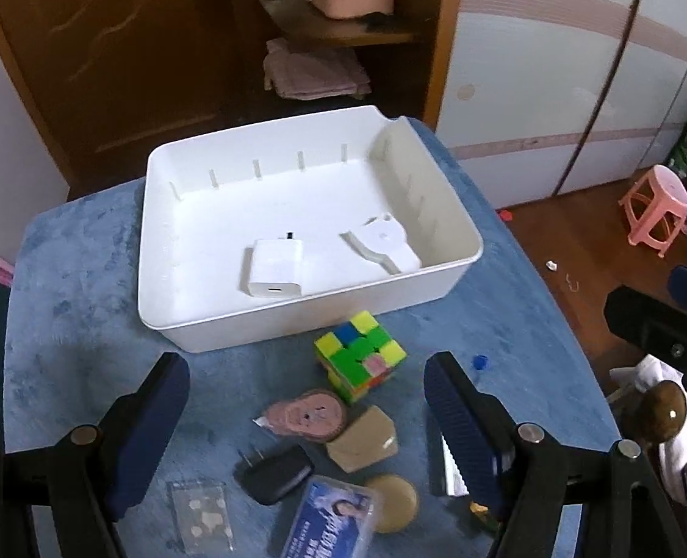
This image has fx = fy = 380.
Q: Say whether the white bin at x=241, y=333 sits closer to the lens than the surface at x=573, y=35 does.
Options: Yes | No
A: Yes
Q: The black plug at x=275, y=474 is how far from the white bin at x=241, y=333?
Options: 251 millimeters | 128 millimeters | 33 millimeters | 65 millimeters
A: 128 millimeters
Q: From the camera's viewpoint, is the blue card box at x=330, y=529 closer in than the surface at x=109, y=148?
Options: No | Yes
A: Yes
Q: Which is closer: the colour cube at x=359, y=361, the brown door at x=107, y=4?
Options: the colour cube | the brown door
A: the colour cube
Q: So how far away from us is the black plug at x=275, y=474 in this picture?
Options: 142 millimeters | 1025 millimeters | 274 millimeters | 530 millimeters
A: 274 millimeters
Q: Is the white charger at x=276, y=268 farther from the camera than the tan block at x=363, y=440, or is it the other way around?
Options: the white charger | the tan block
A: the white charger
